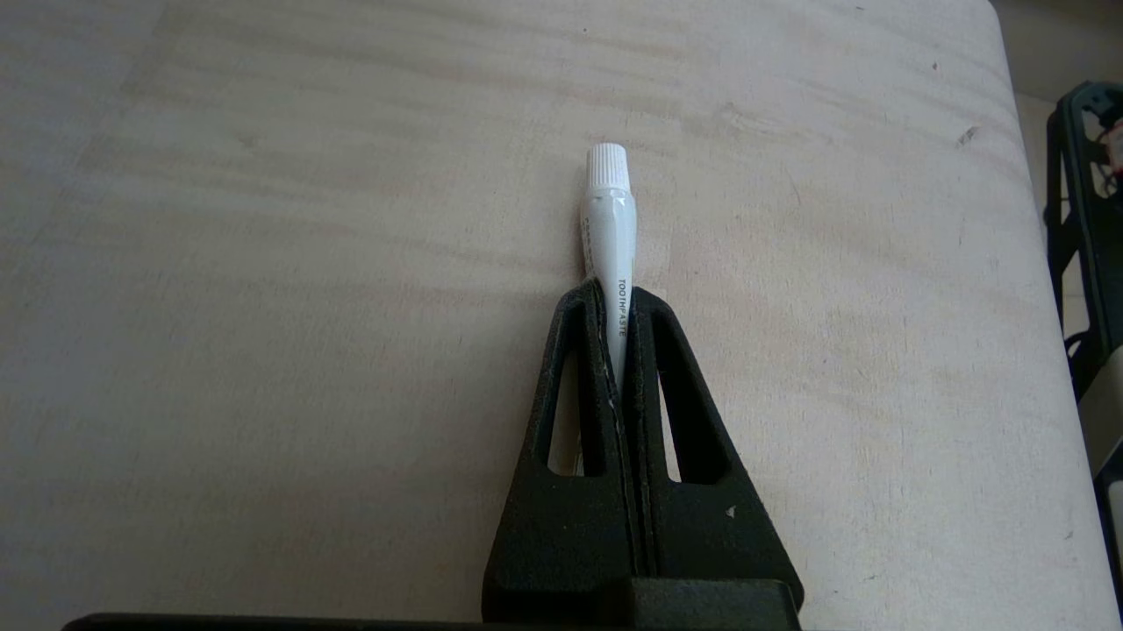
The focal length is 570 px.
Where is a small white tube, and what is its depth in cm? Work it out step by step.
Pixel: (610, 202)
Opposite edges: (586, 268), (632, 268)
Span in pixels = 632 − 586 = 46 px
Real span ≈ 1.0 cm
Distance = focal length × real span / span in pixels = 570 × 1.0 / 46 = 12.4 cm
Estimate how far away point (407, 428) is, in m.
0.12
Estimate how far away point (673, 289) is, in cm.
13.3
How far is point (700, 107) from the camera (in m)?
0.15
